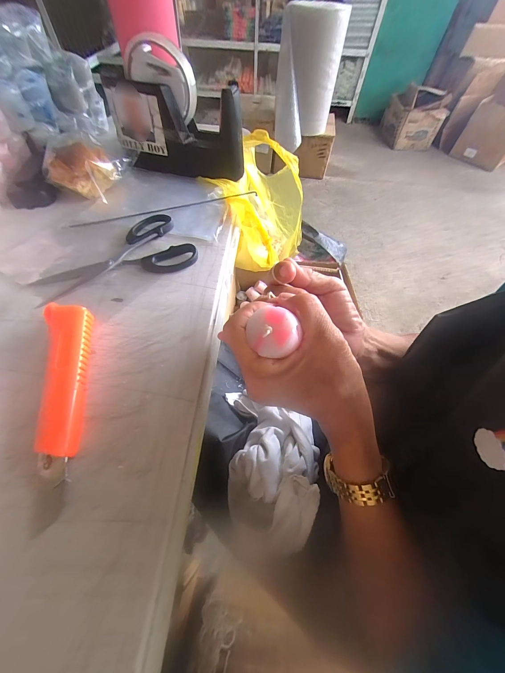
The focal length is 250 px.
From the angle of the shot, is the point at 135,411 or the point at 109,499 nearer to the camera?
the point at 109,499

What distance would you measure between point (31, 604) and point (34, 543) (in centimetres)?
2.8

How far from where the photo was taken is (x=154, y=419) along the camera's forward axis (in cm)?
19.7

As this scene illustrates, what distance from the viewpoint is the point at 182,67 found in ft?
1.003

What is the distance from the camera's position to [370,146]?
2129 mm

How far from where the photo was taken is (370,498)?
0.542 ft

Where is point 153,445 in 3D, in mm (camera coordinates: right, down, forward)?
(-75, 82, 187)

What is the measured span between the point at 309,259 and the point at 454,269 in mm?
828

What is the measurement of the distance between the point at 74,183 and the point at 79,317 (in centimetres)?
23.2

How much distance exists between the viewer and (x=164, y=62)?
11.66 inches

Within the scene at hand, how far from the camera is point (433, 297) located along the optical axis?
4.136 feet

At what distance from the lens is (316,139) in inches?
64.91

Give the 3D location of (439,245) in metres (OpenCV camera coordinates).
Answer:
(1.096, -0.534, 1.453)

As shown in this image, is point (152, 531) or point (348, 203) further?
point (348, 203)

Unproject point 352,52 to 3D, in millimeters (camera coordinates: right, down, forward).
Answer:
(765, -2186, 1905)

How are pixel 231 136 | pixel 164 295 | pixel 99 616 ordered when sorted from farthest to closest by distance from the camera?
pixel 231 136, pixel 164 295, pixel 99 616

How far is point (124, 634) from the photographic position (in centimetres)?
13.7

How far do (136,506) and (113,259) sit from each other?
0.791ft

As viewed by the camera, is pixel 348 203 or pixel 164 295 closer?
pixel 164 295

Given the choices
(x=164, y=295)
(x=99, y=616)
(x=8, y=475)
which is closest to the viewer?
(x=99, y=616)

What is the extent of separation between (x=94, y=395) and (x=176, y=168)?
34.8cm

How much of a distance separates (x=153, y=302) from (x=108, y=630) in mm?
233

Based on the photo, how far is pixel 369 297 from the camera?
123.2 centimetres
